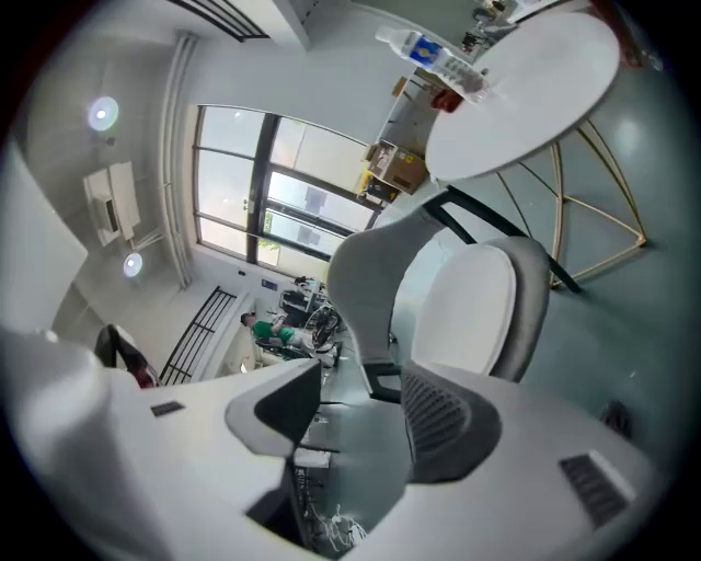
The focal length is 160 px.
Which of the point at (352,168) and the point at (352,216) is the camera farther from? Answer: point at (352,216)
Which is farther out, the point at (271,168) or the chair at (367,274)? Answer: point at (271,168)
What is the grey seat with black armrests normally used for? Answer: It is normally used for sitting on.
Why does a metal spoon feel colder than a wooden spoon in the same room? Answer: Metal conducts heat away from your hand faster than wood does.
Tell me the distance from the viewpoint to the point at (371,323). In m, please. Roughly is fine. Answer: 0.5
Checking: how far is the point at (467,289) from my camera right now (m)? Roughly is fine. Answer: 0.4
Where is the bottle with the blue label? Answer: The bottle is on the round white table.
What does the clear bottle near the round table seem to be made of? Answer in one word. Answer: Plastic
